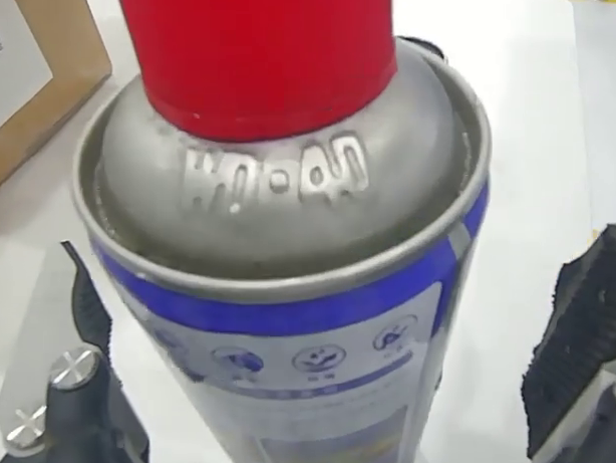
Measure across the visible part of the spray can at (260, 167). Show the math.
Physical span ≈ 6.3 cm
Opposite edges: (75, 164), (488, 172)
Apparent span = √((488 - 75)² + (172 - 164)²) = 413 px
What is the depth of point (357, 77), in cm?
6.2
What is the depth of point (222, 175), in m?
0.062
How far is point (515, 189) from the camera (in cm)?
27.2
